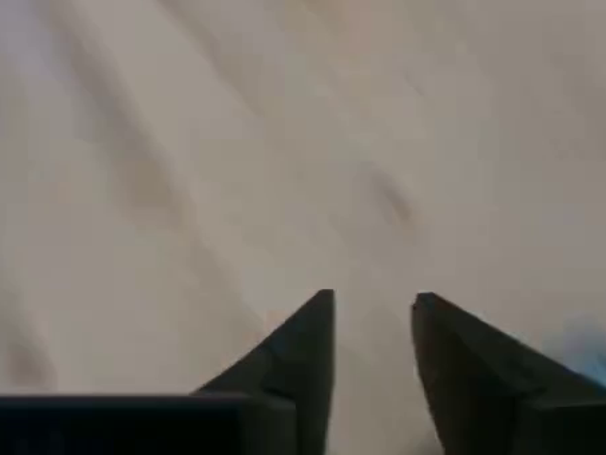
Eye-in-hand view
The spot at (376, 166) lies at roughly 18 centimeters from the camera.
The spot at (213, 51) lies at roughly 20 centimeters from the camera.
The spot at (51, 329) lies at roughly 20 centimeters from the camera.
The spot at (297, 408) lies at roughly 6 centimeters from the camera.
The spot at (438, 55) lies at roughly 18 centimeters from the camera.
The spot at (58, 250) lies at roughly 20 centimeters from the camera.
